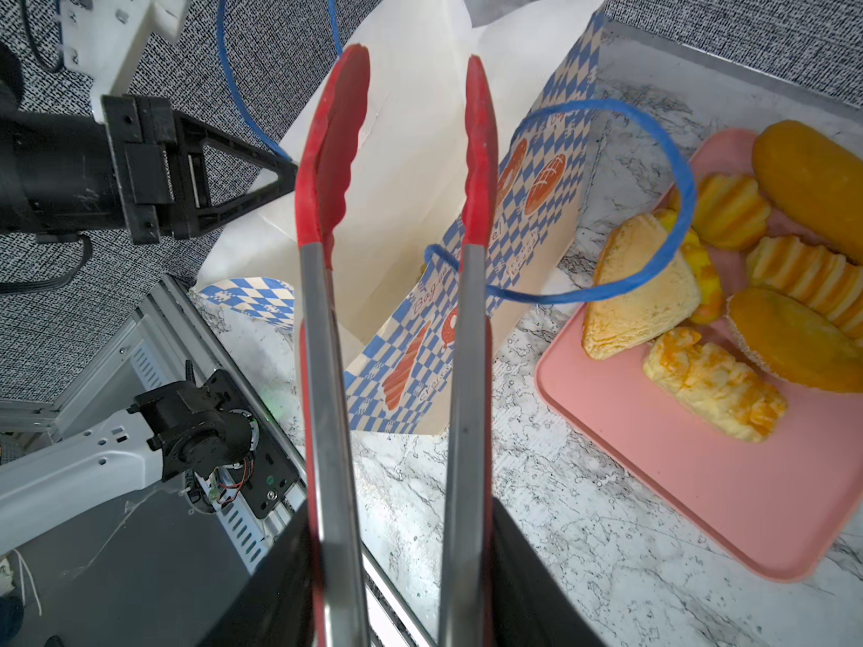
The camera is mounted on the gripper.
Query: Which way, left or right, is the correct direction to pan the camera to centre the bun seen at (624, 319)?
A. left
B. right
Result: B. right
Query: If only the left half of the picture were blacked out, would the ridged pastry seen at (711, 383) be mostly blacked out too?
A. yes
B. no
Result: B. no
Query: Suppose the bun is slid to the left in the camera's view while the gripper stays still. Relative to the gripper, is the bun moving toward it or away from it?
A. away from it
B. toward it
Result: B. toward it
